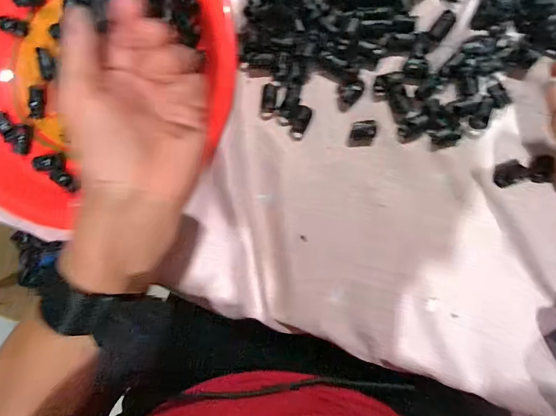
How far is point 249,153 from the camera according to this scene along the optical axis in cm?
29.3

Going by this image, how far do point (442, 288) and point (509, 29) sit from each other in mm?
196

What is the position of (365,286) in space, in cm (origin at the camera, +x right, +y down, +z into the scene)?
(7.0, 6.2, 29.1)

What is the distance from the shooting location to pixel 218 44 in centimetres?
28.2

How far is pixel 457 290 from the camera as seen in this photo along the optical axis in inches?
10.92

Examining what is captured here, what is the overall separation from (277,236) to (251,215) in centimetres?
2.8

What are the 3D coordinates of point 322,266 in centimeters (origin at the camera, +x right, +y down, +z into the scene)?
(3.6, 4.8, 29.7)

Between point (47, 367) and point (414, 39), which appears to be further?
point (414, 39)

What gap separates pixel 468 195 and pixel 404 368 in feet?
0.466

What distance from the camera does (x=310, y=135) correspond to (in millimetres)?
294

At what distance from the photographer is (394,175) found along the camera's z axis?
0.284 metres

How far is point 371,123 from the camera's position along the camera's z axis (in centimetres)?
28.2

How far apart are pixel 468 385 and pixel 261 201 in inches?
8.32

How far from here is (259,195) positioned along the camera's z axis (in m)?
0.294

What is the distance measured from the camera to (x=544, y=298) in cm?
26.7

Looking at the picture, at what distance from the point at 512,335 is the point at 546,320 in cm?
2.6

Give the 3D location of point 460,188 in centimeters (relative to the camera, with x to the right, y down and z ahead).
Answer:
(13.6, -1.5, 27.3)

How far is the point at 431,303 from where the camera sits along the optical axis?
280 millimetres

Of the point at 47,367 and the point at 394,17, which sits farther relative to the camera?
the point at 394,17

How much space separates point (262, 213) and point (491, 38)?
21.4 cm
